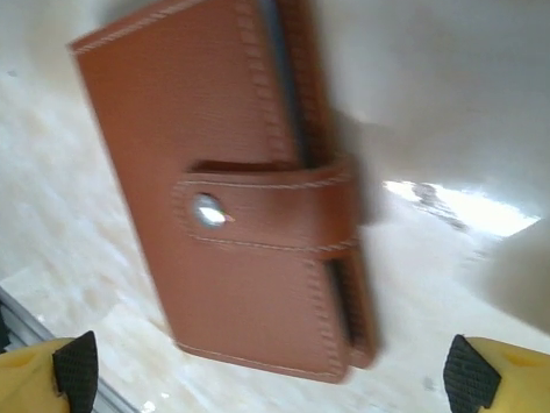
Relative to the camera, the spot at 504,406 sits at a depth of 7 centimeters.
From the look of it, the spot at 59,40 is 16 centimeters from the camera.
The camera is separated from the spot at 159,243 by 14 centimeters.
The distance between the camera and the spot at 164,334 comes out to 20 centimeters.
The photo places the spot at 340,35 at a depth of 10 centimeters.
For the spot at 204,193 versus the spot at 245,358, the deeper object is the spot at 245,358.
